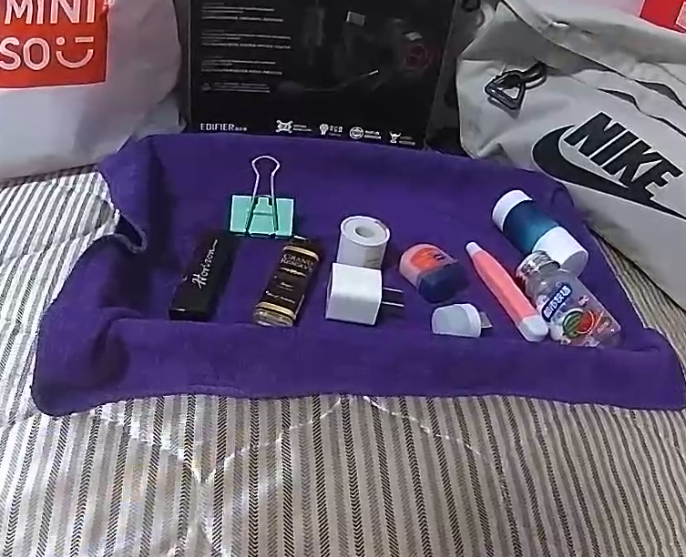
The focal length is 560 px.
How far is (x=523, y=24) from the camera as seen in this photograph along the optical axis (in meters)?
0.404

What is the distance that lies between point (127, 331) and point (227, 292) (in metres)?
0.082

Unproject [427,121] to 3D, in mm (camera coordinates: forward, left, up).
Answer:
(490, -79, 143)

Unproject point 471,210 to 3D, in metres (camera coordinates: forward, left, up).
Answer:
(0.442, -0.103, 0.057)

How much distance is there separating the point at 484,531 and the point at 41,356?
22.4 cm

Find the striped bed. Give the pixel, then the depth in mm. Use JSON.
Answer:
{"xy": [248, 547], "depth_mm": 215}

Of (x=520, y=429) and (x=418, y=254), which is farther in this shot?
(x=418, y=254)

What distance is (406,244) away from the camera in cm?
39.2

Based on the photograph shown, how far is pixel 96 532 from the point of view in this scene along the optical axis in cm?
20.5

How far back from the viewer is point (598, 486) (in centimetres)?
27.3

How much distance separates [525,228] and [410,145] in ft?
0.496

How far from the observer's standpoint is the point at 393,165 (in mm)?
433

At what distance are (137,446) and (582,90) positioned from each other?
16.96 inches

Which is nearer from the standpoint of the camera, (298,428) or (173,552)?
(173,552)

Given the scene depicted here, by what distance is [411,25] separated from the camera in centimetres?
42.9

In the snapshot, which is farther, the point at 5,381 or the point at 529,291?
the point at 529,291

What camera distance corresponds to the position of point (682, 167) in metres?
0.380

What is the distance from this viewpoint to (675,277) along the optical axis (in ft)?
1.352
